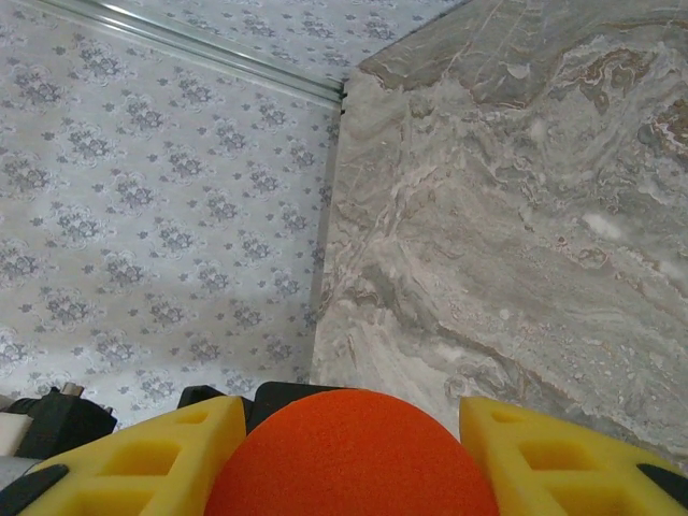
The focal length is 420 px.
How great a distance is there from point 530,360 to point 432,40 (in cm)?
39.7

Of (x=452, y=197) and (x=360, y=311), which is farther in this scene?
(x=360, y=311)

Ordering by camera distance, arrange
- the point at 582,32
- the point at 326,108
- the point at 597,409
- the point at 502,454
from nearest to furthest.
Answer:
the point at 502,454 → the point at 597,409 → the point at 582,32 → the point at 326,108

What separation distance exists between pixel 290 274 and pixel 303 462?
27.00 inches

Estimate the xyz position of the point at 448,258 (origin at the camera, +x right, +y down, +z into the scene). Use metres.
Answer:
(0.113, 0.000, 0.461)

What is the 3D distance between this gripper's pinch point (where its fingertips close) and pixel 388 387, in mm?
452

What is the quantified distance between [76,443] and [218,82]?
2.181 feet

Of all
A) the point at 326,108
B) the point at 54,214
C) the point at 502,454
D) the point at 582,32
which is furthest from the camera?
the point at 326,108

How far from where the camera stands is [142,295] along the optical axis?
628mm

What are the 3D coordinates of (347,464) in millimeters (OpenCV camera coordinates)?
(0, 35, 72)

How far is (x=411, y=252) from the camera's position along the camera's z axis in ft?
1.691

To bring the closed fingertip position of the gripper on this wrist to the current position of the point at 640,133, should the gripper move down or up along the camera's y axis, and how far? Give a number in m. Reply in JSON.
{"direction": "up", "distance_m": 0.128}

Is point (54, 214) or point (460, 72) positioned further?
point (54, 214)

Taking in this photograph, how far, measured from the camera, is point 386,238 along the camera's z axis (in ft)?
1.842

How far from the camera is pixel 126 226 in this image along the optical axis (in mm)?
611

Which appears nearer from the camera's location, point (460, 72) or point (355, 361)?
point (460, 72)

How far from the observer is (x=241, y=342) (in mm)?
710

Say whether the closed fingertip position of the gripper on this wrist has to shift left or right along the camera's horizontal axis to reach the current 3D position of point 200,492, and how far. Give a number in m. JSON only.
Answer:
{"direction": "left", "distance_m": 0.024}

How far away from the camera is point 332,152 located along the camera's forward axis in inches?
30.58

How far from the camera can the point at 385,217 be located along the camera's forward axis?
0.568 metres

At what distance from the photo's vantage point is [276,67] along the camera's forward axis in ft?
2.276

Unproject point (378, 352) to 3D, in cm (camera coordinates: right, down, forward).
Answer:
(4.4, 12.2, 54.9)

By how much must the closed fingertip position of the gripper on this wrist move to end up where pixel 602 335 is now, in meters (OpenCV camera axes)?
(0.194, 0.023, 0.223)

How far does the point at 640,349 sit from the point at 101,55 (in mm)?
714

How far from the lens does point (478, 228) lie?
1.406ft

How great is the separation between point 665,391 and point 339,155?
1.774 ft

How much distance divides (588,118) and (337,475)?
37.0 cm
